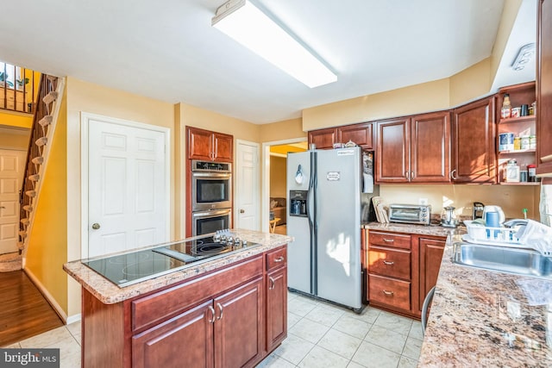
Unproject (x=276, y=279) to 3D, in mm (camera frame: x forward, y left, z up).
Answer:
(2008, -3, -752)

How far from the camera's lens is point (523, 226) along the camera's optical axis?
184 centimetres

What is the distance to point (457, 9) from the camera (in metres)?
1.60

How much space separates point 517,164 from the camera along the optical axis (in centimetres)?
215

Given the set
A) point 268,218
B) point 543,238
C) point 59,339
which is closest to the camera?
point 543,238

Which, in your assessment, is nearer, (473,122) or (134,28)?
(134,28)

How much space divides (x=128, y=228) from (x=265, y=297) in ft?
6.46

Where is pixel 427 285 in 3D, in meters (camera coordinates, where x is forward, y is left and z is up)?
(2.51, -1.48, -1.00)

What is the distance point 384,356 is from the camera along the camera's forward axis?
6.79 feet

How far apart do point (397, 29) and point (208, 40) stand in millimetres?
1376

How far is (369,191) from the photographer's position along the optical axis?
290 cm

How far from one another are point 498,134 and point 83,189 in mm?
3928

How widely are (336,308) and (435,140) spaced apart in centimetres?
212

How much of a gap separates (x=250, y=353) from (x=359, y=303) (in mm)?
1436

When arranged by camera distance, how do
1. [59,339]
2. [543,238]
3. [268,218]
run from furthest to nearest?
[268,218], [59,339], [543,238]

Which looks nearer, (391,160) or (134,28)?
(134,28)

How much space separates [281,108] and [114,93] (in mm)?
2025

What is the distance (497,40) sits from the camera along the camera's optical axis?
1852 mm

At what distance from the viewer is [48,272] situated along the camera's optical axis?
2.99 meters

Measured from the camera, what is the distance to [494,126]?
7.31 ft

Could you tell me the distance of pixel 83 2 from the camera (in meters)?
1.53

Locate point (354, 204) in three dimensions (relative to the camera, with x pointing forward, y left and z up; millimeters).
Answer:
(2727, -842, -221)

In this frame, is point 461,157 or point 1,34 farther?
point 461,157
